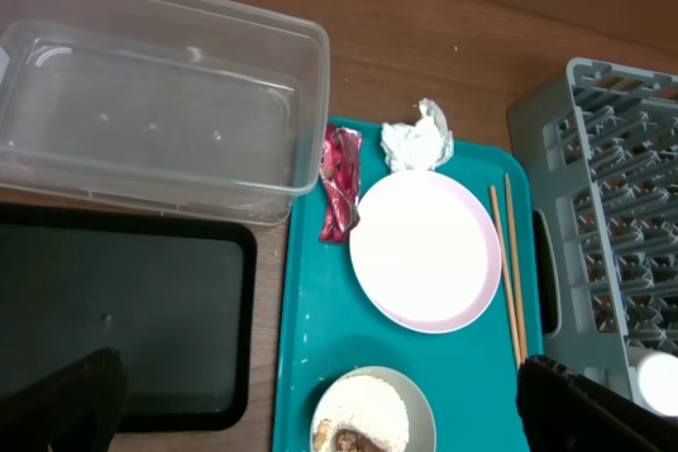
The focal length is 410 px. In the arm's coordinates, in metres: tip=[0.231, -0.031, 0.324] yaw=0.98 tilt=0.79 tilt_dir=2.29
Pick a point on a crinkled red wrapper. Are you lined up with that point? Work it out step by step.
Crinkled red wrapper: pixel (343, 139)
Where the gripper would land if it went straight down: (234, 355)
Error right in the picture ≈ 0.102 m
Error up in the picture ≈ 0.234 m
Picture right, in the arm's axes = (cos(yaw), sin(yaw)) = (cos(0.98), sin(0.98)) = (0.557, 0.830)
Picture up, in the arm's axes = (-sin(yaw), cos(yaw)) = (-0.830, 0.557)
Move = error right × picture right + error up × picture up = 0.102 × (0.557, 0.830) + 0.234 × (-0.830, 0.557) = (-0.137, 0.215) m
New position = tip + move = (0.231, -0.031) + (-0.137, 0.215) = (0.094, 0.184) m
Length of the move = √((-0.137)² + 0.215²) = 0.255 m
Lined up (within 0.02 m)? 0.255 ≥ 0.02, so no
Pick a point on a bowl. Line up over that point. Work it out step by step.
Bowl: pixel (419, 412)
Where the gripper would land if it went straight down: (234, 355)
Error right in the picture ≈ 0.180 m
Error up in the picture ≈ -0.051 m
Picture right, in the arm's axes = (cos(yaw), sin(yaw)) = (cos(0.98), sin(0.98)) = (0.557, 0.830)
Picture up, in the arm's axes = (-sin(yaw), cos(yaw)) = (-0.830, 0.557)
Move = error right × picture right + error up × picture up = 0.180 × (0.557, 0.830) + (-0.051) × (-0.830, 0.557) = (0.143, 0.121) m
New position = tip + move = (0.231, -0.031) + (0.143, 0.121) = (0.374, 0.090) m
Length of the move = √(0.143² + 0.121²) = 0.187 m
Lined up to begin with (within 0.02 m)? 0.187 ≥ 0.02, so no
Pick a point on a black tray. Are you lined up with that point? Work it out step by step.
Black tray: pixel (51, 282)
Where the gripper would land if it went straight down: (234, 355)
Error right in the picture ≈ -0.172 m
Error up in the picture ≈ 0.061 m
Picture right, in the arm's axes = (cos(yaw), sin(yaw)) = (cos(0.98), sin(0.98)) = (0.557, 0.830)
Picture up, in the arm's axes = (-sin(yaw), cos(yaw)) = (-0.830, 0.557)
Move = error right × picture right + error up × picture up = -0.172 × (0.557, 0.830) + 0.061 × (-0.830, 0.557) = (-0.146, -0.109) m
New position = tip + move = (0.231, -0.031) + (-0.146, -0.109) = (0.085, -0.140) m
Length of the move = √((-0.146)² + (-0.109)²) = 0.182 m
Lined up (within 0.02 m)? 0.182 ≥ 0.02, so no
